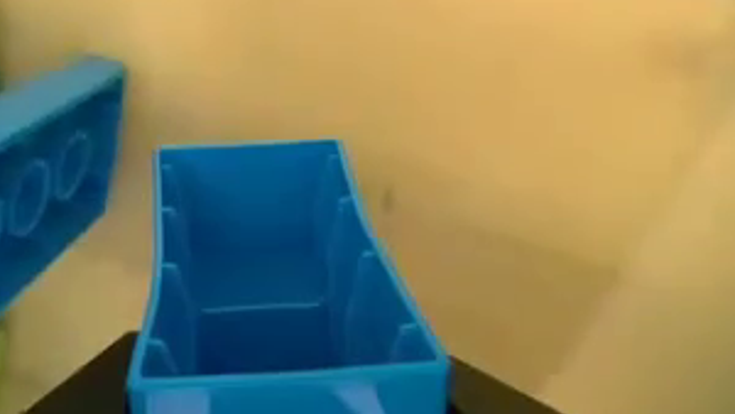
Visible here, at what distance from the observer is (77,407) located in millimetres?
76

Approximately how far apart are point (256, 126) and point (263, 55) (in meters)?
0.014

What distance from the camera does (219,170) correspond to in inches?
4.97

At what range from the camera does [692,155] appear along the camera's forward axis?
160mm

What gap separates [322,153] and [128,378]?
0.196 ft

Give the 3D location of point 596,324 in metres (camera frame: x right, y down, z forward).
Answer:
(0.045, 0.024, 0.175)

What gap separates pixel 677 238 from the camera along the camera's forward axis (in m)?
0.167

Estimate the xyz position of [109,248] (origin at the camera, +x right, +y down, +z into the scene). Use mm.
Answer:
(-56, 9, 166)

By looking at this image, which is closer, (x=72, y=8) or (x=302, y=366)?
(x=302, y=366)

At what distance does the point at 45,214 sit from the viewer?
5.02 inches

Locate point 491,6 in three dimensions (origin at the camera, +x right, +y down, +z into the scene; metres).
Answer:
(0.020, -0.035, 0.148)

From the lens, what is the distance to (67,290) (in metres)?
0.170

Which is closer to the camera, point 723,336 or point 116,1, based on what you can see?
point 116,1

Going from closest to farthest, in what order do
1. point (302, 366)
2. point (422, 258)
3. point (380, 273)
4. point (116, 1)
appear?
point (380, 273) → point (302, 366) → point (116, 1) → point (422, 258)

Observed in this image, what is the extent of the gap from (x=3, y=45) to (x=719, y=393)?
16.2 centimetres

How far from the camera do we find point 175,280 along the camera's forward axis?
103mm

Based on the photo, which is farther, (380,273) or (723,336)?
(723,336)

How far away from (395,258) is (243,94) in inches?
1.81

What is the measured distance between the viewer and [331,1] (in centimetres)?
14.6

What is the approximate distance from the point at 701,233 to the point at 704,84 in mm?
29

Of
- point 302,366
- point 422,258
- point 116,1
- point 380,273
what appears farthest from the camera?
point 422,258

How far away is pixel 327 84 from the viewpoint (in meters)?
0.153

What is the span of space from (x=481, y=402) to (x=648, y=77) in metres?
0.088
